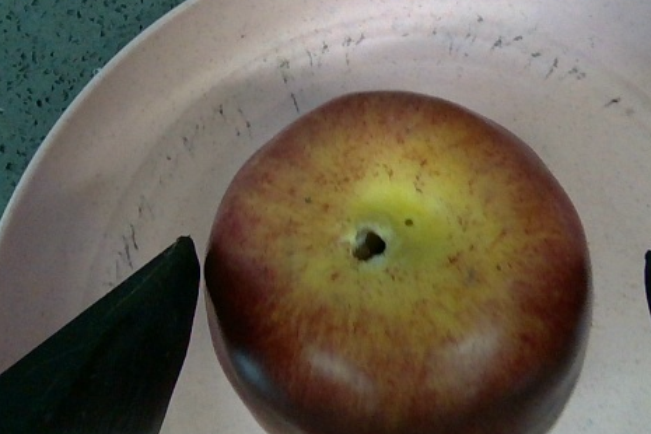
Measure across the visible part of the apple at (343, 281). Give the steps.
Real size ≈ 6.5 cm
Edges: (206, 281), (588, 281)
Size in the image = 588 - 206 = 382 px
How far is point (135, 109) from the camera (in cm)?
15.6
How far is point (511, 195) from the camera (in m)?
0.09
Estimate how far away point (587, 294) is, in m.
0.09
